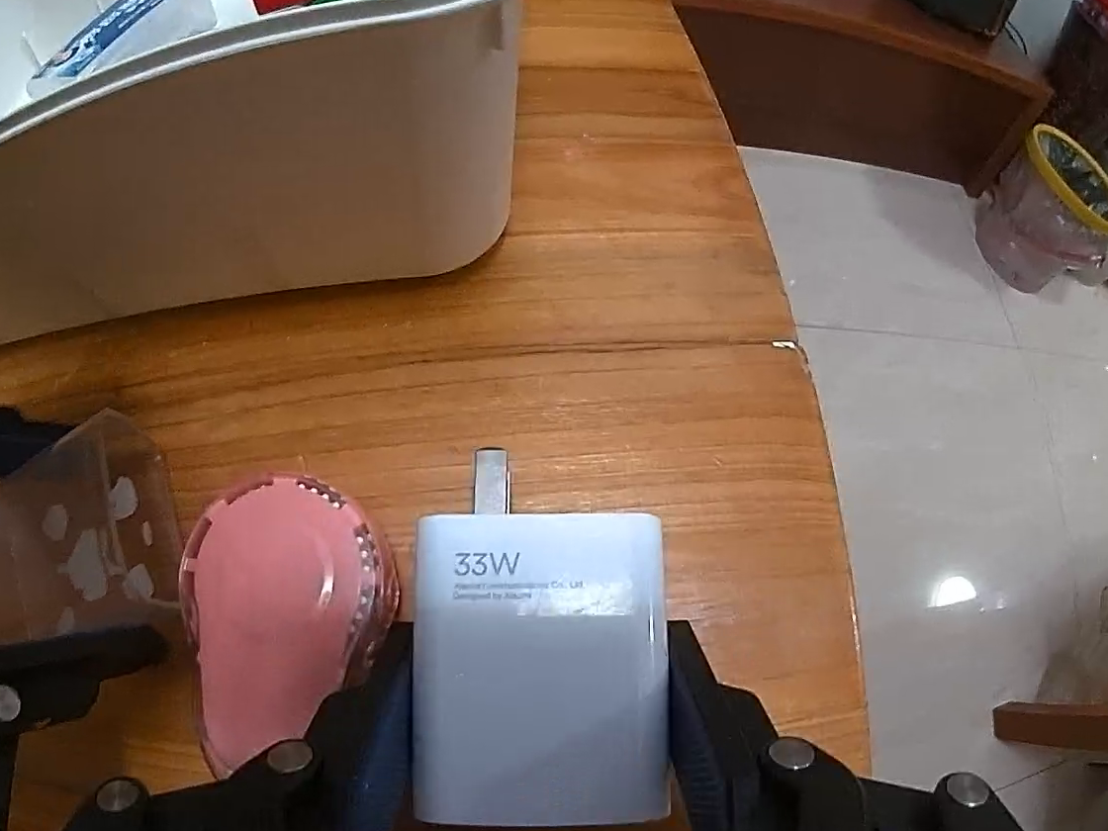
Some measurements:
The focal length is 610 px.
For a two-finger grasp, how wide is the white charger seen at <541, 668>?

1.5 inches

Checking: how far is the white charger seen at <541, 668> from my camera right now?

3.6 inches

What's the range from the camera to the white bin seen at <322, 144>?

3.7 inches

